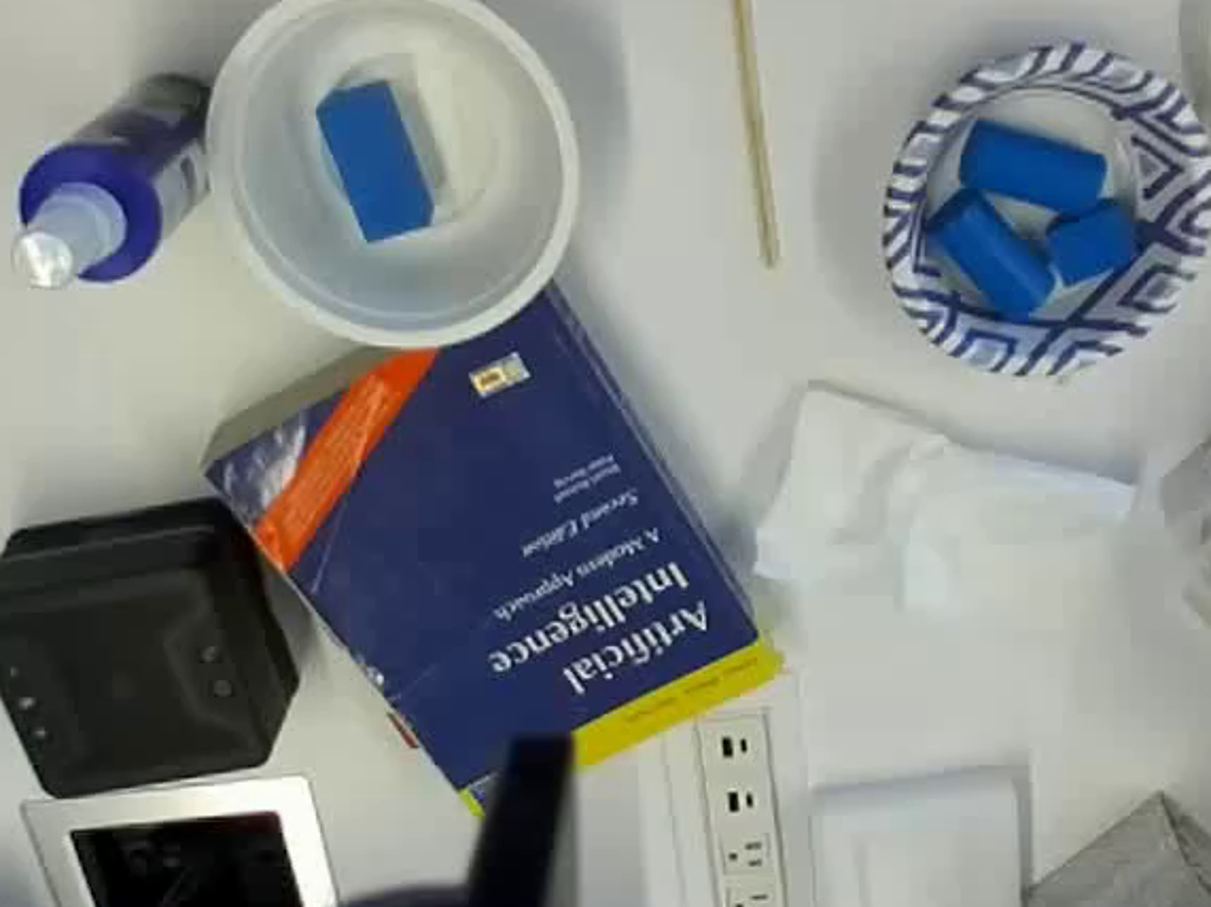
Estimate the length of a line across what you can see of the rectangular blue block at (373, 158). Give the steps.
Real span ≈ 6.5 cm
Edges: (348, 90), (403, 235)
Span in pixels = √((403 - 348)² + (235 - 90)²) = 155 px
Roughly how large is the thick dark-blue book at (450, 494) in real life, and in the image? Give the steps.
Real span ≈ 24.7 cm
Edges: (365, 354), (608, 755)
Span in pixels = √((608 - 365)² + (755 - 354)²) = 469 px
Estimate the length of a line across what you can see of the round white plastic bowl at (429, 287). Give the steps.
Real span ≈ 15.6 cm
Edges: (211, 161), (575, 161)
Span in pixels = 575 - 211 = 364 px
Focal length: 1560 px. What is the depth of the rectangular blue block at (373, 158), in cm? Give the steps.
Distance = focal length × real span / span in pixels = 1560 × 6.5 / 155 = 65.4 cm
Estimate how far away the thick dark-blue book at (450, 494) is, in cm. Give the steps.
Distance = focal length × real span / span in pixels = 1560 × 24.7 / 469 = 82.2 cm
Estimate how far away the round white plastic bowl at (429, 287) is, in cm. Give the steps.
Distance = focal length × real span / span in pixels = 1560 × 15.6 / 364 = 66.9 cm
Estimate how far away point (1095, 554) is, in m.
0.834
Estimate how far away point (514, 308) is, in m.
0.690
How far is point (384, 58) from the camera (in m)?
0.685
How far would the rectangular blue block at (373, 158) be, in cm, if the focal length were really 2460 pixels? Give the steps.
Distance = focal length × real span / span in pixels = 2460 × 6.5 / 155 = 103.2 cm
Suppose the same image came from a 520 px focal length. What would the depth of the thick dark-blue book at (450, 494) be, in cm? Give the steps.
Distance = focal length × real span / span in pixels = 520 × 24.7 / 469 = 27.4 cm
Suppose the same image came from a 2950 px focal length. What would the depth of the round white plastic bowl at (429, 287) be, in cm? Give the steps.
Distance = focal length × real span / span in pixels = 2950 × 15.6 / 364 = 126.4 cm
